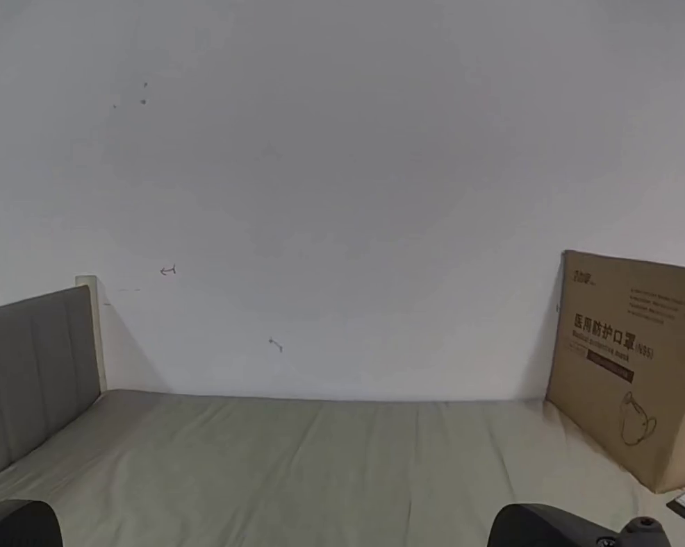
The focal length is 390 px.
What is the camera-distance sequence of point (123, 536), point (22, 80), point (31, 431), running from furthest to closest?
point (22, 80) > point (31, 431) > point (123, 536)

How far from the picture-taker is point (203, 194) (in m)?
1.102

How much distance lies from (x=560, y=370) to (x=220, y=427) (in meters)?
1.065

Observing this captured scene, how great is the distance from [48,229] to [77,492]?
903mm

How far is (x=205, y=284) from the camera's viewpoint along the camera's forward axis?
3.689 feet

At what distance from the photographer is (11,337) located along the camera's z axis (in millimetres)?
667

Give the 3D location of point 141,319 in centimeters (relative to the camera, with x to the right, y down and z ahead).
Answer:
(-62.5, 13.7, 111.6)

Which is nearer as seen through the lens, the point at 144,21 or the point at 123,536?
the point at 123,536

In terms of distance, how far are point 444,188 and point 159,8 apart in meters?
1.085

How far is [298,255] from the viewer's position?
113.9 cm

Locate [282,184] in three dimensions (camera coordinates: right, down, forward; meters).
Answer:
(-0.168, -0.260, 1.119)

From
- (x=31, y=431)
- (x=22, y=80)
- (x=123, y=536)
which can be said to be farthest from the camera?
(x=22, y=80)

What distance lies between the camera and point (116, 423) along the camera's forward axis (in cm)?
87.5

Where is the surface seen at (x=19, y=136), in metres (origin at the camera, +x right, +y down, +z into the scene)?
(-1.100, -0.530, 1.021)

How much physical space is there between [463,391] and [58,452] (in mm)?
1177

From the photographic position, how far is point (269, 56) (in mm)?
1081

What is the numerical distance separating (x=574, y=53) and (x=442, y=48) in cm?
51.6

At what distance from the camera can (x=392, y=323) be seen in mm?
1175

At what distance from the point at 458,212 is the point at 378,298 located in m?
0.353

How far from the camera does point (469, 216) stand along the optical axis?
3.819ft

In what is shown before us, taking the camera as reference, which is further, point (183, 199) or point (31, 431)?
point (183, 199)

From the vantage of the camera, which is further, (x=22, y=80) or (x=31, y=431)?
(x=22, y=80)

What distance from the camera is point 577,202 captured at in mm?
1183
